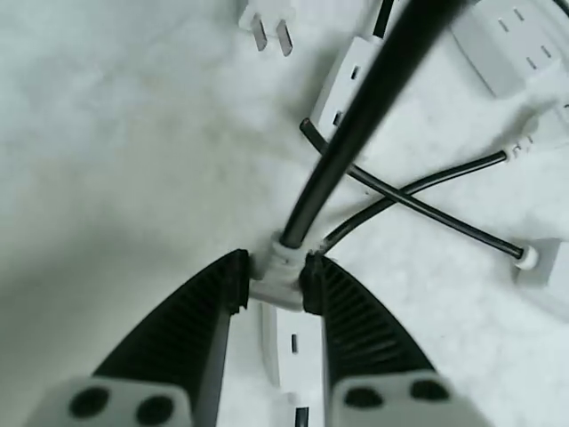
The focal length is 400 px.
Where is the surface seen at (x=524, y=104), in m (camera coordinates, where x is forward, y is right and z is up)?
(0.211, 0.128, 0.054)

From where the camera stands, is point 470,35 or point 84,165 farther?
point 470,35

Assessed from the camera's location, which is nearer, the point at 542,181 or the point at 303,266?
the point at 303,266

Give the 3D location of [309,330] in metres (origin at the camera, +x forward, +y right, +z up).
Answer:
(0.170, 0.013, -0.051)

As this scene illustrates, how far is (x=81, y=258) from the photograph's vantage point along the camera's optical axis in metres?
0.157

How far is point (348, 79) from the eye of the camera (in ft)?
0.590

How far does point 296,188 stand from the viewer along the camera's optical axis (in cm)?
18.0

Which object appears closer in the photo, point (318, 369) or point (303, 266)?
point (303, 266)

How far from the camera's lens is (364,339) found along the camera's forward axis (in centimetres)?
9.5

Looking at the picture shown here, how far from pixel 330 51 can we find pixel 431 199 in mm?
86

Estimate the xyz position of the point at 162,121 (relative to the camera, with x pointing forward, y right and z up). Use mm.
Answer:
(174, -50, 37)

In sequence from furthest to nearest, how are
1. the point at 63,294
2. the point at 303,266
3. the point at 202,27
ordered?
the point at 202,27 → the point at 63,294 → the point at 303,266

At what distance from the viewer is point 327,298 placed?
0.363 feet

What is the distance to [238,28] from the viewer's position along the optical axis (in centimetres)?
19.0

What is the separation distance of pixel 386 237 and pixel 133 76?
5.22 inches

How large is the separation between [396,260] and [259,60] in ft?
0.367

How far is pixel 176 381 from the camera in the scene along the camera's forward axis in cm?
8.1

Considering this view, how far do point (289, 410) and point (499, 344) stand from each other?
0.104m

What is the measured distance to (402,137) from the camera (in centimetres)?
19.3

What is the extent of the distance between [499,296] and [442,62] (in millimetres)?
118

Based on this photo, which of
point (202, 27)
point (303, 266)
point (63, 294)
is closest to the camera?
point (303, 266)

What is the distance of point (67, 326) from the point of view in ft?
0.498

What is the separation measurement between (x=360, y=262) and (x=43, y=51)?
0.162m
